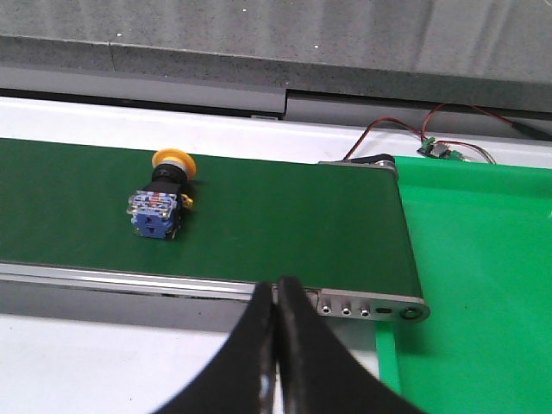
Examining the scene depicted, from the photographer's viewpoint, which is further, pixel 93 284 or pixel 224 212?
pixel 224 212

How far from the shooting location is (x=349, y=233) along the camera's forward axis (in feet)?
1.10

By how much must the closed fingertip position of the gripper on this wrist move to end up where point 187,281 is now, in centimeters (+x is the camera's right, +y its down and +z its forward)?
(-6.6, 2.8, 18.5)

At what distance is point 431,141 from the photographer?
502 millimetres

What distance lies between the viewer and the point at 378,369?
31.9cm

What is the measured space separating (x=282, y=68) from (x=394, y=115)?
153 mm

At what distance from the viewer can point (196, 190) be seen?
1.193ft

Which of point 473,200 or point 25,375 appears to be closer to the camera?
point 25,375

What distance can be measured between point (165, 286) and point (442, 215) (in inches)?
11.26

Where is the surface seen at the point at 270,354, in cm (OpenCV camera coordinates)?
(-0.2, 3.0, 8.0)

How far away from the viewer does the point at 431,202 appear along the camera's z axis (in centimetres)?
45.0

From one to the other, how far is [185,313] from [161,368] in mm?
42

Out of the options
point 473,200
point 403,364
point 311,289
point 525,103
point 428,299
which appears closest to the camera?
point 311,289

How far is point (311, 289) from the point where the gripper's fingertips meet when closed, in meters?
0.19

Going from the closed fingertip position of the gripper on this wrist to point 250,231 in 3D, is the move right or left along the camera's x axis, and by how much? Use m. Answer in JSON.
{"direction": "left", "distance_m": 0.024}

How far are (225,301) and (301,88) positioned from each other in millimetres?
289

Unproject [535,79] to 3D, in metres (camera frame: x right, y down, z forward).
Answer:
(0.287, -0.133, 0.478)

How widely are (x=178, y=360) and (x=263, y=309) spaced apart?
0.852 feet

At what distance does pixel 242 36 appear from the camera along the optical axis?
52.2 cm

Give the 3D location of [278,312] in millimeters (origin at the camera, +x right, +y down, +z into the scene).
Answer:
(0, 25, 94)

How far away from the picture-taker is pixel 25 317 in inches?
13.58

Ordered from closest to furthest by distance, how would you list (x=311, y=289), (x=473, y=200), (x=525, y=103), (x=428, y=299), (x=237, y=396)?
1. (x=237, y=396)
2. (x=311, y=289)
3. (x=428, y=299)
4. (x=473, y=200)
5. (x=525, y=103)

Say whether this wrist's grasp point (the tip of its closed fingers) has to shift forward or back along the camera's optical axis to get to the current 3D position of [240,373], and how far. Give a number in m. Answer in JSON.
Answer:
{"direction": "back", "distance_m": 0.046}

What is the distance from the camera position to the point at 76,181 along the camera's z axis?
1.195 ft

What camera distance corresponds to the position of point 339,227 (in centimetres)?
34.0

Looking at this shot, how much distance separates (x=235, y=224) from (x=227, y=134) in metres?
0.21

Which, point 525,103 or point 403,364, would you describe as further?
point 525,103
